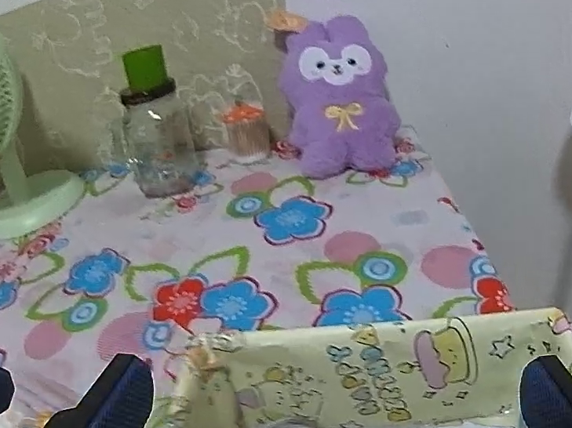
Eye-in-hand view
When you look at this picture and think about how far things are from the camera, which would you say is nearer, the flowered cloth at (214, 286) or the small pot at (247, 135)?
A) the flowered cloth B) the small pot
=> A)
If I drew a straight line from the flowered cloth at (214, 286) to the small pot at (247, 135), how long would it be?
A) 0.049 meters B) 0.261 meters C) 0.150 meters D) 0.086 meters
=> B)
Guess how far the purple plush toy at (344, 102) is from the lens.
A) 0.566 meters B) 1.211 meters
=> A)
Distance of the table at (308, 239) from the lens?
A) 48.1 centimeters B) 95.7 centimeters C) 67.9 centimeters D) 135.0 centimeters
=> A)
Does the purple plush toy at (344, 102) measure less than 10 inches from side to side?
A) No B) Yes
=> B)
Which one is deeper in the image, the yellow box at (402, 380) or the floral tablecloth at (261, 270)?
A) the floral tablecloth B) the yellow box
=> A)
